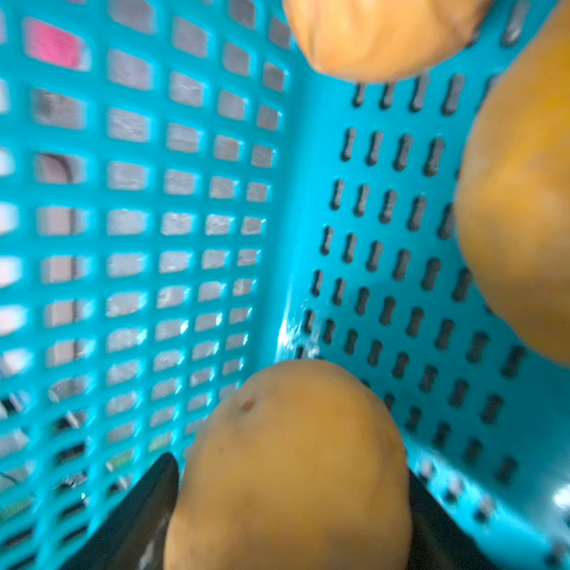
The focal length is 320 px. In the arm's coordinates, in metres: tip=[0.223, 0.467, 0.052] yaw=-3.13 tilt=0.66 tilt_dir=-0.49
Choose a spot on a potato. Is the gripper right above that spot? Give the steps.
Potato: pixel (293, 497)
Spot straight below the gripper: (286, 467)
Gap right in the image ≈ 0.017 m
Gap up in the image ≈ 0.016 m (measured parallel to the ground, though from here the point appears below the landing spot)
Image right, in the arm's axes = (cos(yaw), sin(yaw)) = (cos(-3.13), sin(-3.13)) = (-1.000, -0.012)
Image up, in the arm's axes = (-sin(yaw), cos(yaw)) = (0.012, -1.000)
Move = gap right × image right + gap up × image up = 0.017 × (-1.000, -0.012) + 0.016 × (0.012, -1.000) = (-0.017, -0.016) m
Target = tip + move = (0.223, 0.467) + (-0.017, -0.016) = (0.206, 0.451) m
Length of the move = √((-0.017)² + (-0.016)²) = 0.023 m
Lined up (within 0.02 m)? 0.023 ≥ 0.02, so no
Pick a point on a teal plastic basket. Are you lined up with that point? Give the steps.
Teal plastic basket: pixel (245, 188)
Spot straight below the gripper: (286, 467)
Gap right in the image ≈ -0.024 m
Gap up in the image ≈ 0.077 m
Image right, in the arm's axes = (cos(yaw), sin(yaw)) = (cos(-3.13), sin(-3.13)) = (-1.000, -0.012)
Image up, in the arm's axes = (-sin(yaw), cos(yaw)) = (0.012, -1.000)
Move = gap right × image right + gap up × image up = -0.024 × (-1.000, -0.012) + 0.077 × (0.012, -1.000) = (0.025, -0.077) m
Target = tip + move = (0.223, 0.467) + (0.025, -0.077) = (0.248, 0.390) m
Length of the move = √(0.025² + (-0.077)²) = 0.081 m
Lined up (within 0.02 m)? 0.081 ≥ 0.02, so no
